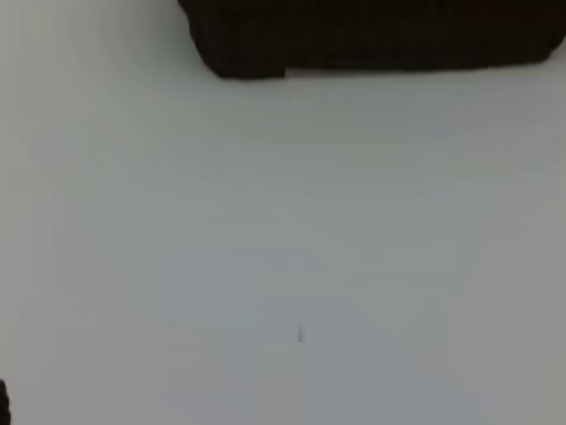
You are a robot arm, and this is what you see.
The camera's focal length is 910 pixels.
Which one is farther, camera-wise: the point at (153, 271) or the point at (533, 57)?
The point at (533, 57).
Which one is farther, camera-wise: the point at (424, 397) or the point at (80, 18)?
The point at (80, 18).
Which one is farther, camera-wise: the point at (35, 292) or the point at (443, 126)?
The point at (443, 126).
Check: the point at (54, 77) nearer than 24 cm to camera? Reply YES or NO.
NO.
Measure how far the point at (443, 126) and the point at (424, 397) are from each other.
19.1 cm.
